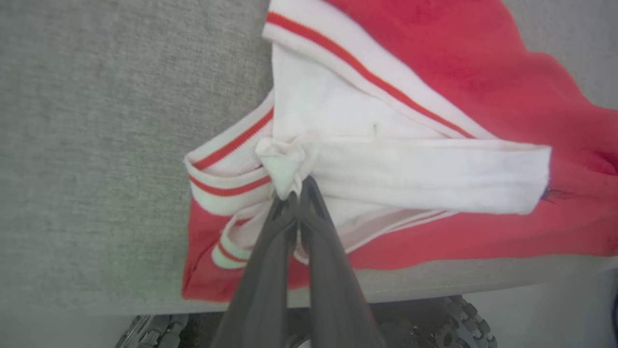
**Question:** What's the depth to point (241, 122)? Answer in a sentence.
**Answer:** I'd say 3.9 inches.

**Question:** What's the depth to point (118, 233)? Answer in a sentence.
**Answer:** I'd say 3.7 inches.

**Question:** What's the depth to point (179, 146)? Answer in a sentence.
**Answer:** I'd say 3.7 inches.

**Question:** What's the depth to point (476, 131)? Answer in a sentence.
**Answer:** I'd say 5.3 inches.

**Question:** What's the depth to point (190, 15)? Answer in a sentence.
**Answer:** I'd say 3.6 inches.

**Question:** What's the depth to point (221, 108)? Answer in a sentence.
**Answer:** I'd say 3.8 inches.

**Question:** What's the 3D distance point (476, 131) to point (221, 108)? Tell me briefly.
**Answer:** ~5.4 inches

